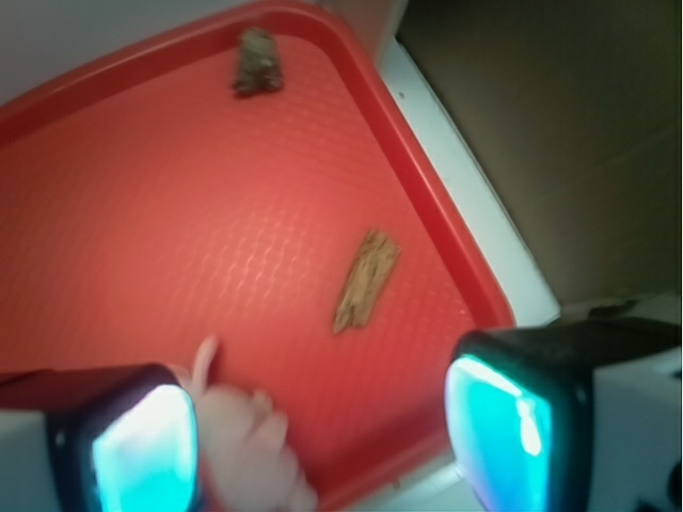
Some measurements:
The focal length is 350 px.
**Checking: how far is the wood chip at 367,282 from my camera right now? [cm]**
22.2

**I'd like the distance from the camera to the pink plush toy at 251,444. [cm]**
17.9

**Distance of the point at 30,324 from the lens? [cm]**
20.1

**What's the distance to the point at 374,387 from the camera position? [cm]**
21.6

**I'd like to know which is nearer the camera: the point at 78,232 or the point at 232,428.**
point at 232,428

